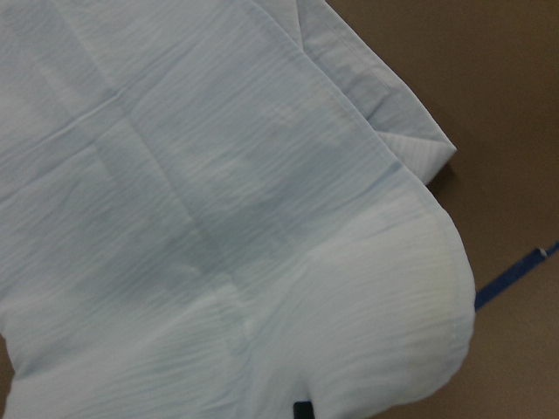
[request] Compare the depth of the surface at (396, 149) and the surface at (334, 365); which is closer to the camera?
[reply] The surface at (334, 365).
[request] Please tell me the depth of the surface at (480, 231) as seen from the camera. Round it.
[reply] 30 cm.
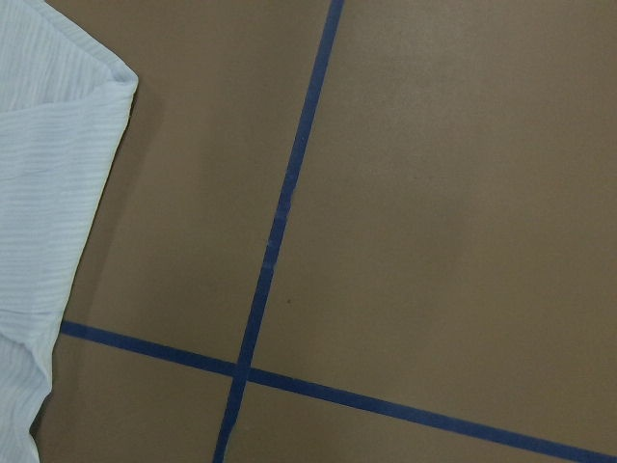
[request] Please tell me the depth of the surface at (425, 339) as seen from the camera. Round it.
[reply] 32 cm.
